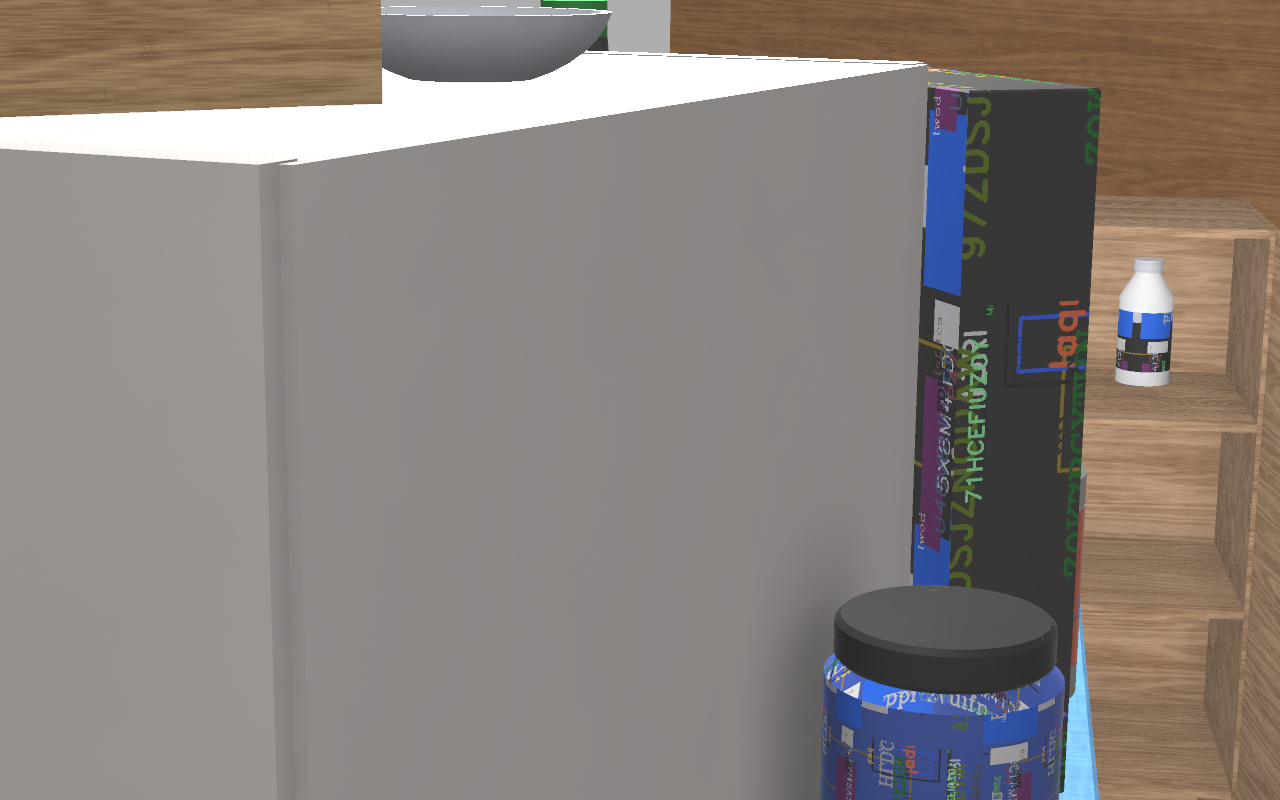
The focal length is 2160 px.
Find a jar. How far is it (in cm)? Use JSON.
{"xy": [941, 698], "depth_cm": 68.2}
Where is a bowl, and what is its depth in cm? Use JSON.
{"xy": [485, 41], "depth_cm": 64.7}
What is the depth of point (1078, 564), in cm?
97.5
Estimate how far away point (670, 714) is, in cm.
62.8
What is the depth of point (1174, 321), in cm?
237.7
